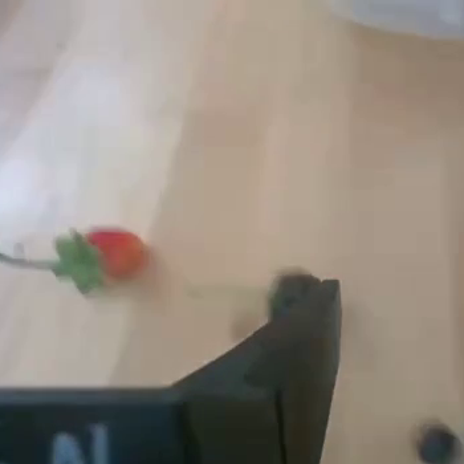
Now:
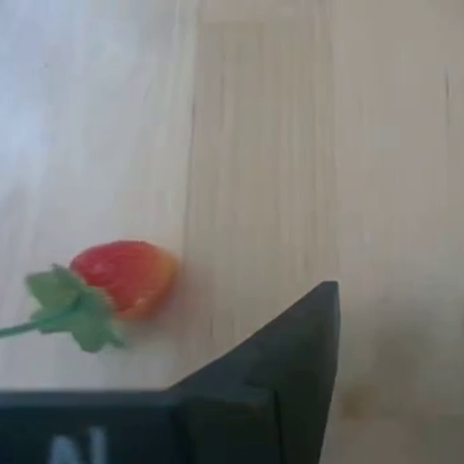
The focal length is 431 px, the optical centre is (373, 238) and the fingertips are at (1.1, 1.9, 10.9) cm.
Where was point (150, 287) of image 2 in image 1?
[128, 260]
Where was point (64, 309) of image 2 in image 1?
[73, 261]
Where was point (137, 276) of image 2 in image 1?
[121, 251]
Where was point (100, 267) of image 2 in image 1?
[100, 239]
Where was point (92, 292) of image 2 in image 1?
[93, 253]
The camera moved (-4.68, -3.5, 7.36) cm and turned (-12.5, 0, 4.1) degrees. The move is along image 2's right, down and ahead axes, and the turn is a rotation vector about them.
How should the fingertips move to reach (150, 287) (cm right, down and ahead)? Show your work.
In image 1: (128, 260)
Lens distortion: small
Corrected for the turn = (128, 260) rotated by (12.5, 0, -4.1) degrees = (125, 183)
Disparity in y = 183 - 287 = -104 px
Pixels from centre = 183 - 238 = -55 px
Depth = (focal length × move down - pixels from centre × move ahead) / disparity = (431 × (-3.5) - (-55) × 7.36) / (-104) = (-1508.5 - (-404.8)) / (-104) = -1103.7 / (-104) = 10.6 cm
Right of the camera = (x - centre x) × depth / focal length = (150 - 373) × 10.6 / 431 = -5.5 cm
Down from the camera = (y - centre y) × depth / focal length = (287 - 238) × 10.6 / 431 = 1.2 cm
Offset = (right, down, depth) - fingertips = (-5.5, 1.2, 10.6) - (1.1, 1.9, 10.9) = (-6.6, -0.7, -0.3) cm
Between the fingers? no
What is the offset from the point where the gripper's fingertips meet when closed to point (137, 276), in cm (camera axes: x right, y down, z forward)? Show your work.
In image 1: (121, 251)
Lens distortion: small
Corrected for the turn = (121, 251) rotated by (12.5, 0, -4.1) degrees = (116, 175)
Disparity in y = 175 - 276 = -101 px
Pixels from centre = 175 - 238 = -63 px
Depth = (focal length × move down - pixels from centre × move ahead) / disparity = (431 × (-3.5) - (-63) × 7.36) / (-101) = (-1508.5 - (-463.68)) / (-101) = -1044.82 / (-101) = 10.3 cm
Right of the camera = (x - centre x) × depth / focal length = (137 - 373) × 10.3 / 431 = -5.6 cm
Down from the camera = (y - centre y) × depth / focal length = (276 - 238) × 10.3 / 431 = 0.9 cm
Offset = (right, down, depth) - fingertips = (-5.6, 0.9, 10.3) - (1.1, 1.9, 10.9) = (-6.7, -1.0, -0.6) cm
Between the fingers? no
